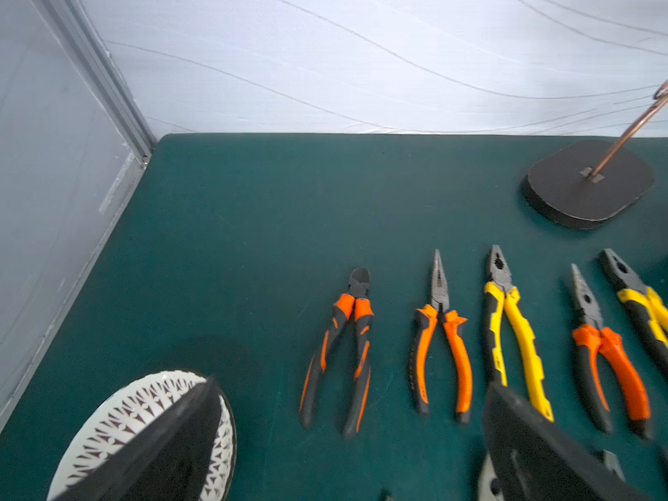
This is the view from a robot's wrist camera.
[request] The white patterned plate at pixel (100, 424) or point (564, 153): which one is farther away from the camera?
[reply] Point (564, 153)
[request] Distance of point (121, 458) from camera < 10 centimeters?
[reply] Yes
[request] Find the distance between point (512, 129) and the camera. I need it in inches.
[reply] Approx. 19.0 inches
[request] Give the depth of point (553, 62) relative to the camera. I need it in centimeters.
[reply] Approx. 40.2 centimeters
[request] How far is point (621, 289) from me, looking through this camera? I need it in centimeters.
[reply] Approx. 30.1 centimeters
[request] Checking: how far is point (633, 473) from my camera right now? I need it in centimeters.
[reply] Approx. 22.3 centimeters
